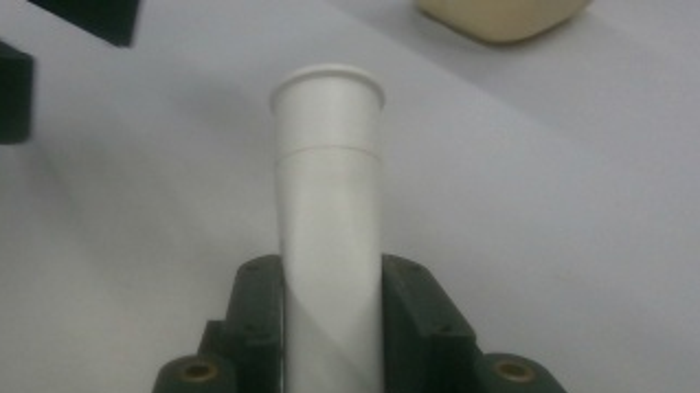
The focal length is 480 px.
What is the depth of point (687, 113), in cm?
21.1
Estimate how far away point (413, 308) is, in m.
0.076
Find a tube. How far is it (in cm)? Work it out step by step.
Pixel: (328, 165)
Edges: (285, 292), (379, 291)
Size in pixels = √((379 - 285)² + (292 - 291)²) = 94 px
Real size ≈ 1.7 cm
Distance = focal length · real size / size in pixels = 480 · 1.7 / 94 = 8.7 cm
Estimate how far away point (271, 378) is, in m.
0.070
